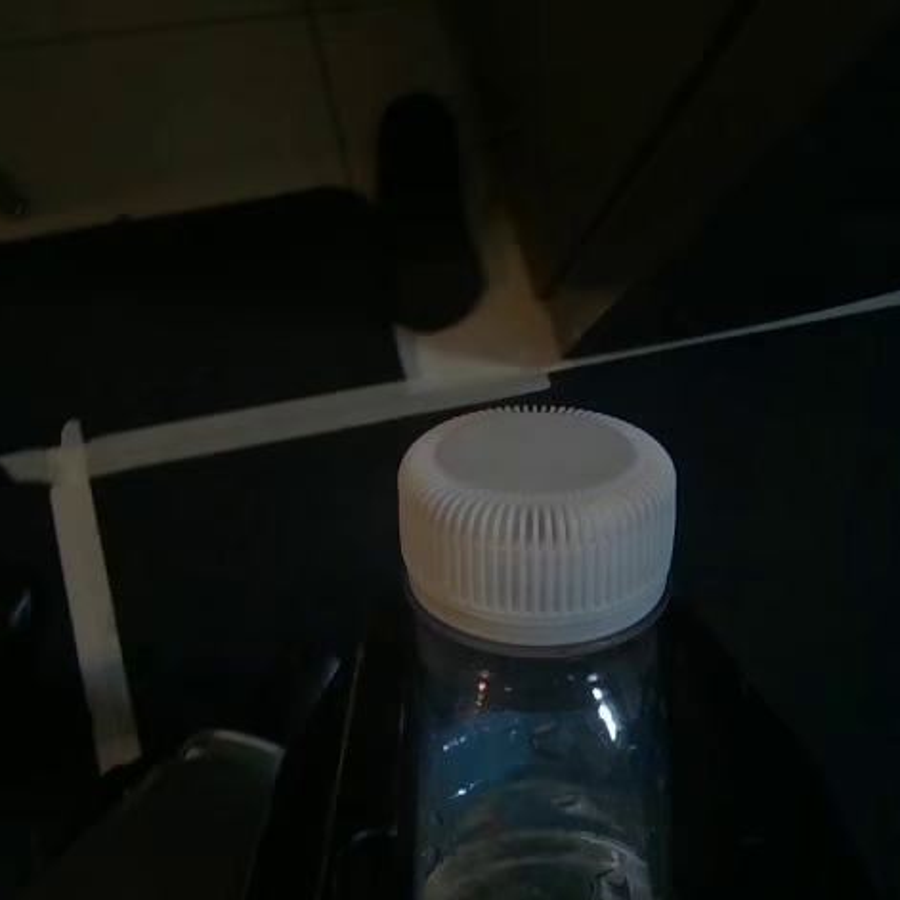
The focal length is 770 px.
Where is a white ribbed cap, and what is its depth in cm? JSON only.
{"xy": [537, 514], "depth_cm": 6.8}
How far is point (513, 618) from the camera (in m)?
0.071
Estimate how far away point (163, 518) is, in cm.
54.3
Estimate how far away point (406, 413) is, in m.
0.581
